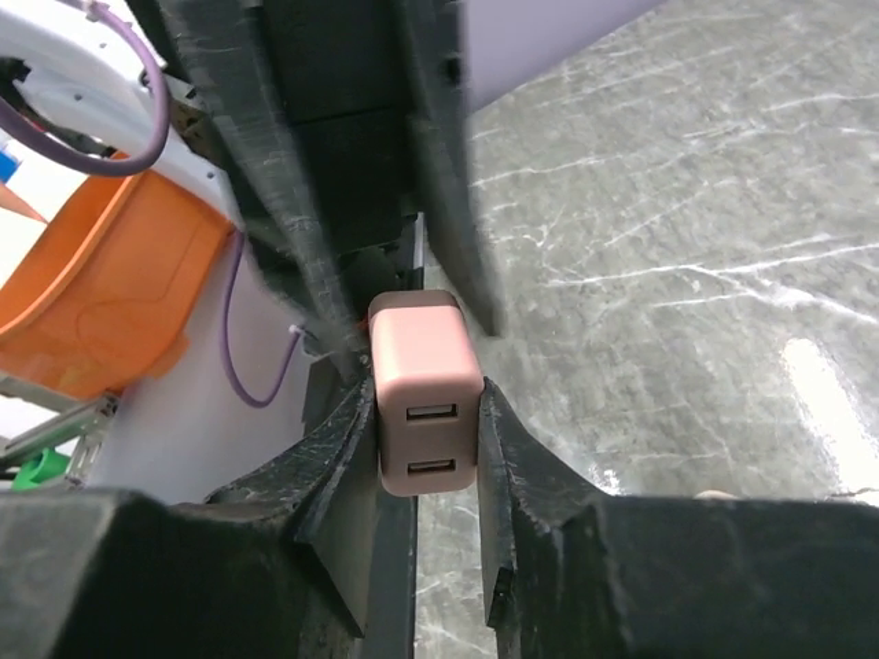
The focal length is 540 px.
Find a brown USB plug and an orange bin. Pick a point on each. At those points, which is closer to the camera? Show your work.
Brown USB plug: at (426, 367), depth ≈ 12.8 cm
Orange bin: at (99, 301), depth ≈ 62.3 cm
Comparison: 12.8 < 62.3
Answer: brown USB plug
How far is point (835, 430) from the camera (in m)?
0.26
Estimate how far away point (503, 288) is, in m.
0.45
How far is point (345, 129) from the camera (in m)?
0.17
